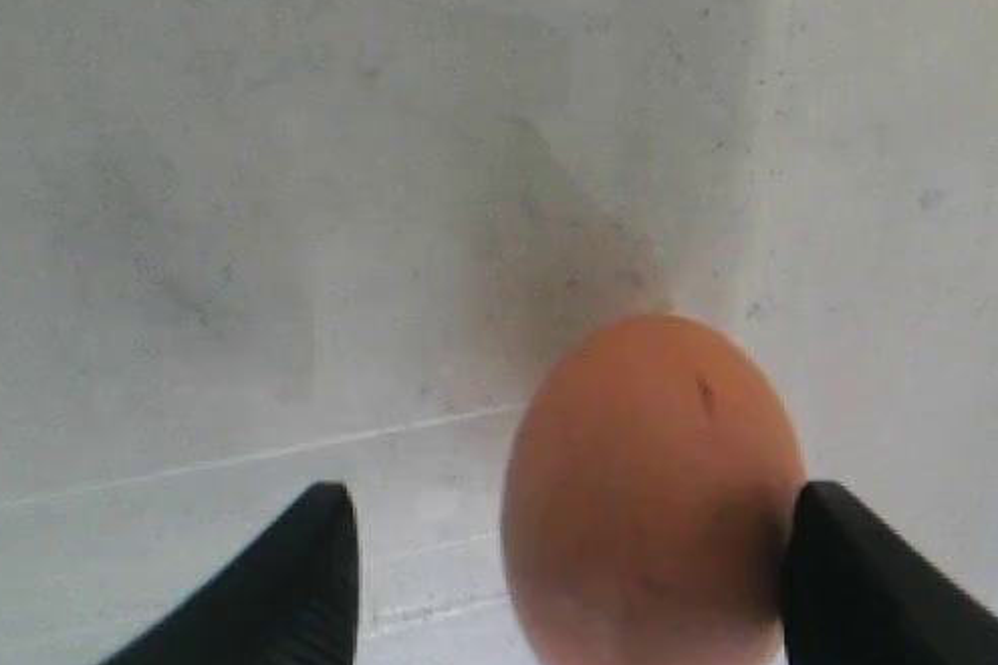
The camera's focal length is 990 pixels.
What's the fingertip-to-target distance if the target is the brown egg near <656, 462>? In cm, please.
1.5 cm
